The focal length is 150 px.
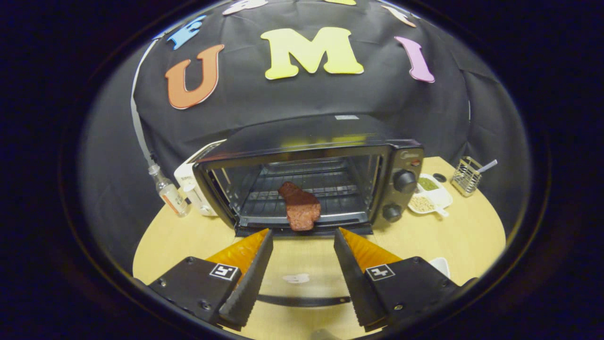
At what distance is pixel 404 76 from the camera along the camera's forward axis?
38.7cm

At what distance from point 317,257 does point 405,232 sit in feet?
0.600

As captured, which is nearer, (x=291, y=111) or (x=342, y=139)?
(x=342, y=139)

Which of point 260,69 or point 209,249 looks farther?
point 260,69

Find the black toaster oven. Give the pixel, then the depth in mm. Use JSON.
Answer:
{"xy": [312, 141], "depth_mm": 189}

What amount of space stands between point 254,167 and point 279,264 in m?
0.263

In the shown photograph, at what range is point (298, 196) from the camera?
0.897 ft

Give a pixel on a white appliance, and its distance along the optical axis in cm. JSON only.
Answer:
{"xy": [194, 187], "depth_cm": 27.2}

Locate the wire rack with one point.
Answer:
(339, 191)

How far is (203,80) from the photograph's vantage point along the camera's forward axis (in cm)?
37.9

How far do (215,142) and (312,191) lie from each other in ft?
1.211

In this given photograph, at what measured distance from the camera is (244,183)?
0.306 meters

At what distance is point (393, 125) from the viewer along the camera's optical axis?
50.5cm

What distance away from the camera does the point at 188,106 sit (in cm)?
42.0

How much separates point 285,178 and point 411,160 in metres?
0.296

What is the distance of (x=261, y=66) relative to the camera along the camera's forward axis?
1.314ft

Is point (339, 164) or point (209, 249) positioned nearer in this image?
point (209, 249)

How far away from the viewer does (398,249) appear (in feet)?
0.670

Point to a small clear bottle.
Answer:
(171,192)

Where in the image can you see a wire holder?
(466, 175)

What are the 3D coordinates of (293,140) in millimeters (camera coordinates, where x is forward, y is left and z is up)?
(205, 17, 50)

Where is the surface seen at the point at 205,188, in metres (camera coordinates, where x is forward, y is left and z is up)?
(0.206, 0.163, -0.030)
